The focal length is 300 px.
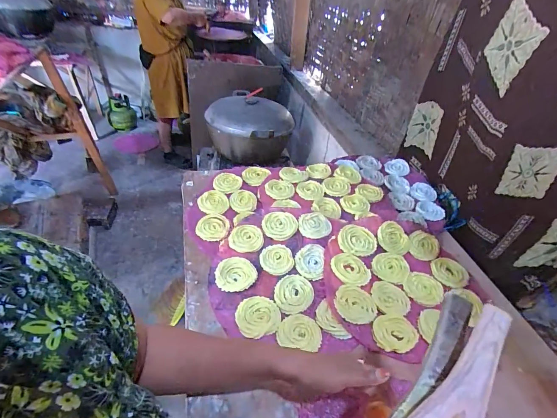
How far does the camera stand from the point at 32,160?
70.80 inches

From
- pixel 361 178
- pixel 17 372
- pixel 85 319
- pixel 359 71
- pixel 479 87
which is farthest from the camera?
pixel 359 71

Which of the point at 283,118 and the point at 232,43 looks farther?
the point at 232,43

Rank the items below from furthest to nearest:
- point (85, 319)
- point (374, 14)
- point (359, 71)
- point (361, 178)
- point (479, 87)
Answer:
point (359, 71) > point (374, 14) > point (361, 178) > point (479, 87) > point (85, 319)

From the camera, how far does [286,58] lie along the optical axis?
8.481 ft

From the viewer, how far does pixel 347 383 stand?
347mm

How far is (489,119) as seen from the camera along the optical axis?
2.294 ft

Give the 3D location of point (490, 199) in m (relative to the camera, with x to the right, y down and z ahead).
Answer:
(0.507, -0.023, 0.717)

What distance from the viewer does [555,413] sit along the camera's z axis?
467 mm

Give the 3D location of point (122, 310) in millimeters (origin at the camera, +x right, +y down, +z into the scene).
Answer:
(-160, 104, 306)

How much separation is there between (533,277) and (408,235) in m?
0.244

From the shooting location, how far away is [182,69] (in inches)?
80.36

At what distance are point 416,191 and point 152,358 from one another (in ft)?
2.553

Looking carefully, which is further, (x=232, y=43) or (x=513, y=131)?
(x=232, y=43)

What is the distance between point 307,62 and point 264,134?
3.648 ft

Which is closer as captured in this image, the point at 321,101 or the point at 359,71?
the point at 359,71

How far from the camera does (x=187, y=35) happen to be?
6.453 feet

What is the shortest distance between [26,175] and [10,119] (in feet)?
1.142

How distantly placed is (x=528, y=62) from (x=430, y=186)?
0.371 meters

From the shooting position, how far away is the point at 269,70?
2006mm

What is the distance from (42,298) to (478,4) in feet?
3.127

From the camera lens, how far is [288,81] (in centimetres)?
210.2

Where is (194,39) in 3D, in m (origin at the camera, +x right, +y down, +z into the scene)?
(-0.559, -1.125, 1.987)
